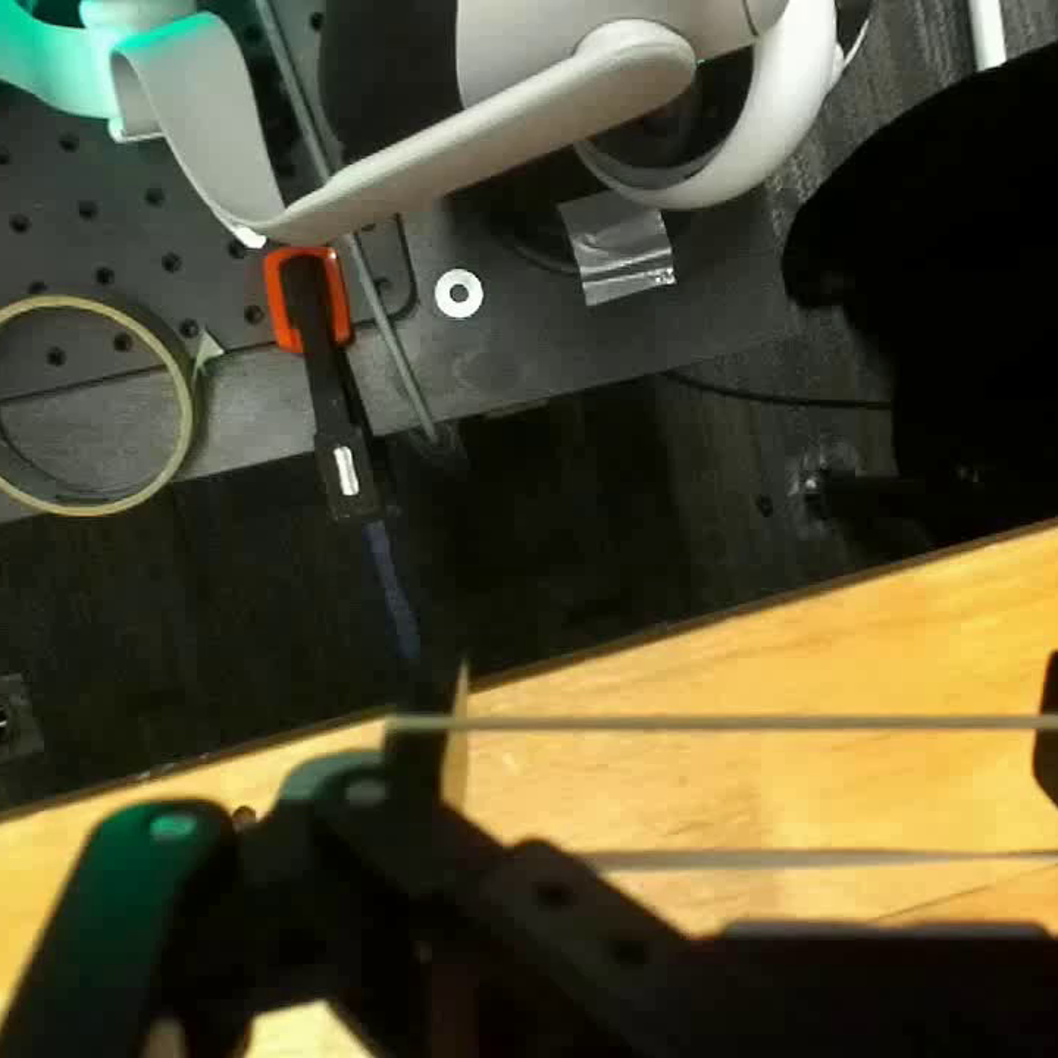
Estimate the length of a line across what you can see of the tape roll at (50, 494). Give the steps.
True size ≈ 8.0 cm
Edges: (73, 297), (73, 516)
Size in pixels = 516 − 297 = 219 px
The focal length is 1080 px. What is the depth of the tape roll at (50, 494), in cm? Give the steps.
Distance from the camera = focal length × true size / size in pixels = 1080 × 8.0 / 219 = 39.5 cm
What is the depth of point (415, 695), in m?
0.140
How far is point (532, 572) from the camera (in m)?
1.259
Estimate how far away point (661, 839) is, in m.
0.442
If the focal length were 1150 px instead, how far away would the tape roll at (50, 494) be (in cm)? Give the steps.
Distance from the camera = focal length × true size / size in pixels = 1150 × 8.0 / 219 = 42.0 cm
